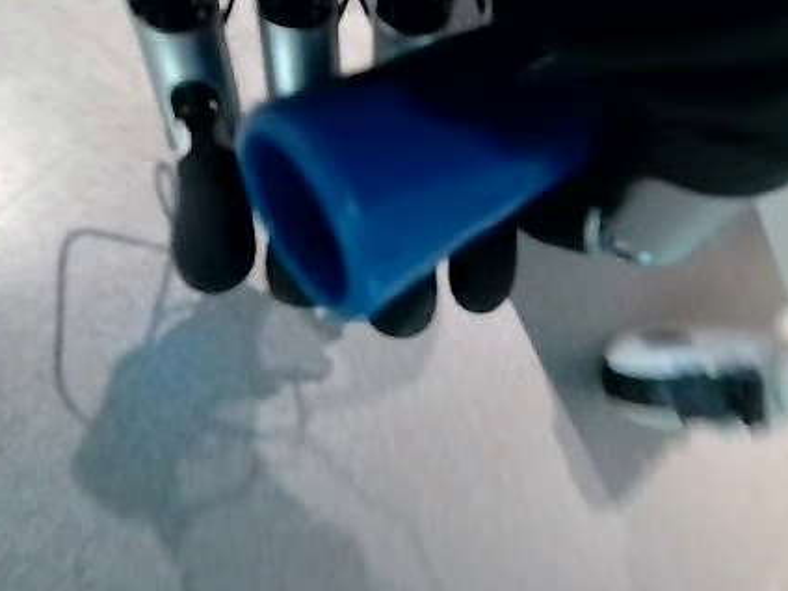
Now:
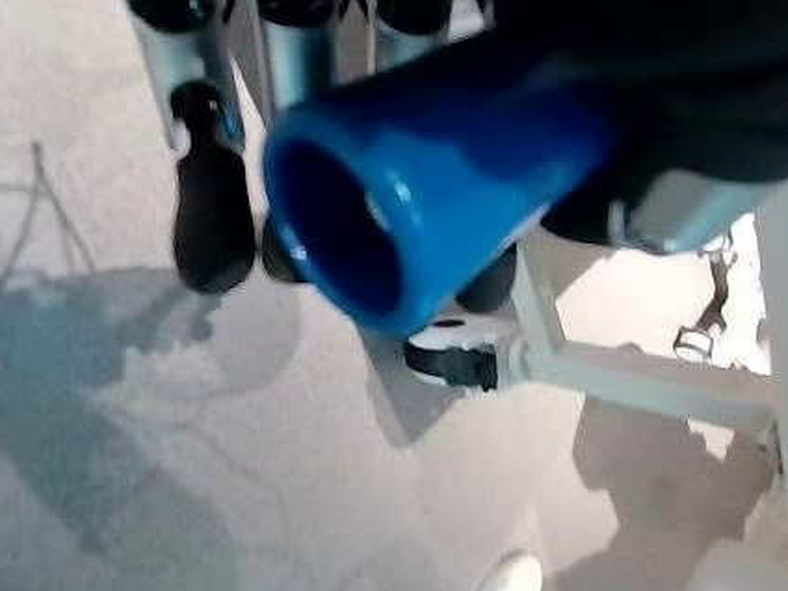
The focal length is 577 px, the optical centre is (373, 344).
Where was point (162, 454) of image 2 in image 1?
[302, 513]
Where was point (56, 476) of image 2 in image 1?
[173, 545]
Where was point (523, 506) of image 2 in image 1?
[766, 579]
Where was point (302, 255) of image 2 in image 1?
moved
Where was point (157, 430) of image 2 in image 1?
[294, 481]
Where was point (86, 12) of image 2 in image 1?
out of view
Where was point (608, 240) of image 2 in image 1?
on the gripper
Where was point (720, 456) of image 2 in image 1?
out of view
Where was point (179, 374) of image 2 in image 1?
[319, 407]
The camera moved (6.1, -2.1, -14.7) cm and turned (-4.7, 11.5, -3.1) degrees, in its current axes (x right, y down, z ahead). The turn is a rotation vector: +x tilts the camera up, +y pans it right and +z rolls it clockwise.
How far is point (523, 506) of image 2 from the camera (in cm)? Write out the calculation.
Same point in image 1: (766, 579)
Lens distortion: small
Corrected for the turn = (766, 579) rotated by (4.7, -11.5, 3.1) degrees = (597, 520)
Disparity in x = 597 - 523 = 74 px
Pixels from centre = 597 - 373 = 224 px
Depth = (focal length * move right - pixels from centre * move ahead) / disparity = (577 * 6.1 - 224 * (-14.7)) / 74 = (3519.7 - (-3292.8)) / 74 = 6812.5 / 74 = 92.1 cm
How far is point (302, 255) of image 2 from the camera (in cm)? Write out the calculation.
Same point in image 1: it moved, so can't triangulate
Depth: about 9.4 cm
